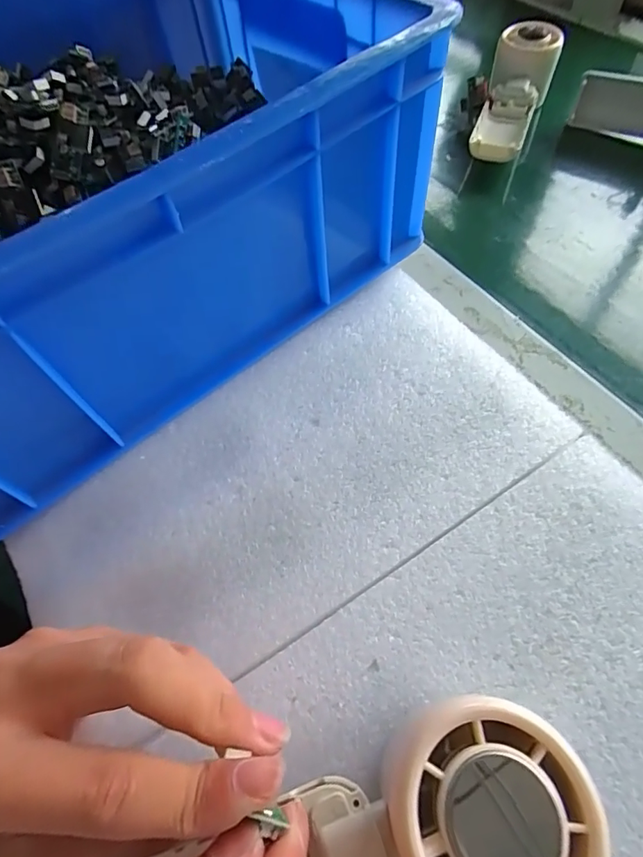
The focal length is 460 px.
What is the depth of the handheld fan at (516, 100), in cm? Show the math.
Edges: (537, 20), (495, 163)
Real size ≈ 13.3 cm
Size in pixels = √((537 − 495)² + (163 − 20)²) = 149 px
Depth = focal length × real size ÷ size in pixels = 460 × 13.3 ÷ 149 = 41.1 cm
